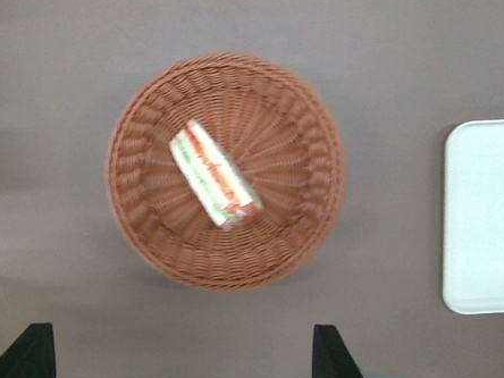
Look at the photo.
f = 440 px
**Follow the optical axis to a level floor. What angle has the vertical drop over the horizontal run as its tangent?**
roughly 82°

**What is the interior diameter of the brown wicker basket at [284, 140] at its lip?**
roughly 27.5 cm

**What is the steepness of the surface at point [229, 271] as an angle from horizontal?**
roughly 53°

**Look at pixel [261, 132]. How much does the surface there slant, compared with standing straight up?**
roughly 89°

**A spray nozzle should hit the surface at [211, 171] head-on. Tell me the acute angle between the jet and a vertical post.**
roughly 35°

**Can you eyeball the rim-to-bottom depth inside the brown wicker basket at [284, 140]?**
roughly 4.7 cm

